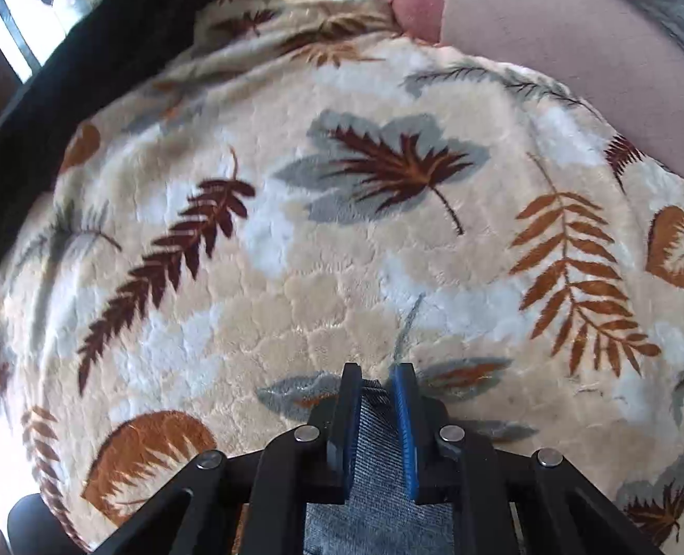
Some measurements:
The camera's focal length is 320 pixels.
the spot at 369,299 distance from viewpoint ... 20 centimetres.
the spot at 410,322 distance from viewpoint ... 19 centimetres.
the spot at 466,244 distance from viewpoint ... 21 centimetres.
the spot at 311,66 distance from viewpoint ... 30 centimetres.
